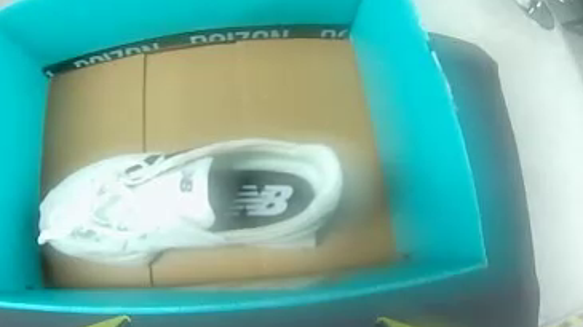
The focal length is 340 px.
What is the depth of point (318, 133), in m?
0.349
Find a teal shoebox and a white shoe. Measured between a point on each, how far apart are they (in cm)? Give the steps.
Teal shoebox: at (131, 7), depth ≈ 28.2 cm
White shoe: at (128, 209), depth ≈ 24.8 cm
Gap across the image ≈ 20.4 cm
Depth gap = 28.2 - 24.8 = 3.4 cm
Total distance = √(gap across the image² + depth gap²) = √(20.4² + 3.4²) = 20.7 cm
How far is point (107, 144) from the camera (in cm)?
35.0
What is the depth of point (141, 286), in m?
0.325
